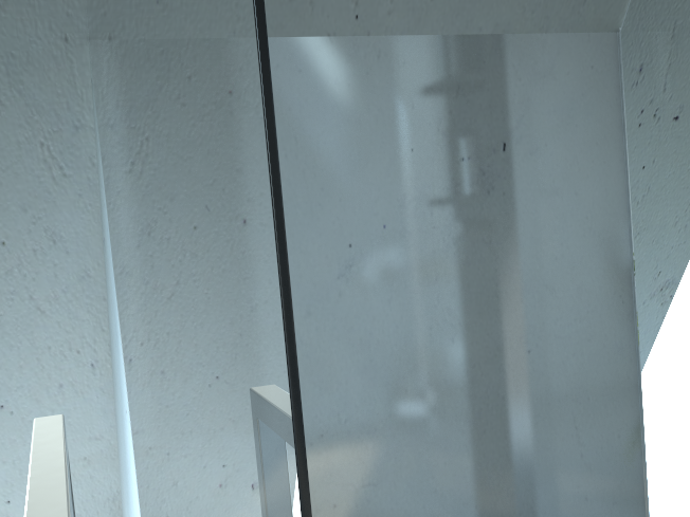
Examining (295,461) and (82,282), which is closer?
(295,461)

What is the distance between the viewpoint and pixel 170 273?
0.80m

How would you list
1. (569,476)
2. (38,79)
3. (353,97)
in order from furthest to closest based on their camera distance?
(569,476), (353,97), (38,79)

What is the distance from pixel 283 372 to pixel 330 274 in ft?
4.16

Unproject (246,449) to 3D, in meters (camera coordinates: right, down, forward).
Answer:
(-0.06, 0.11, 0.53)

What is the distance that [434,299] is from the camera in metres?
1.75

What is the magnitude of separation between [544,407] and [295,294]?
0.55 meters

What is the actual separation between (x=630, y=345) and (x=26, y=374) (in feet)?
4.06

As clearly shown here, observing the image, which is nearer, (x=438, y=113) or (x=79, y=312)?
(x=438, y=113)

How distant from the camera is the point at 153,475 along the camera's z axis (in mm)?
1211

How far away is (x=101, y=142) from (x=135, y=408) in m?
0.44

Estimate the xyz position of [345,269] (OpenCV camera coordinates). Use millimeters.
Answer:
(1, 19, 1697)

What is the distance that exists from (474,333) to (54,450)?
108cm

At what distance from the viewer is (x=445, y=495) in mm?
1761

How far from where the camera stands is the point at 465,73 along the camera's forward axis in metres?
1.76

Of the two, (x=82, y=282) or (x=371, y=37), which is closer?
(x=371, y=37)

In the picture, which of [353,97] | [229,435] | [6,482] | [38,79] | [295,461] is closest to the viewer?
[295,461]

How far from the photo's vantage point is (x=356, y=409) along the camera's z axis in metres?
1.71

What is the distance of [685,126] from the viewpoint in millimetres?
1681

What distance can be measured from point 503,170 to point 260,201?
1.41 m

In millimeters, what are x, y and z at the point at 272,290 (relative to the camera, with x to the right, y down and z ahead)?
(-32, 14, 425)

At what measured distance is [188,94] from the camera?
60 cm

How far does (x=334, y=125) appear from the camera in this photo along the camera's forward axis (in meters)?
1.69
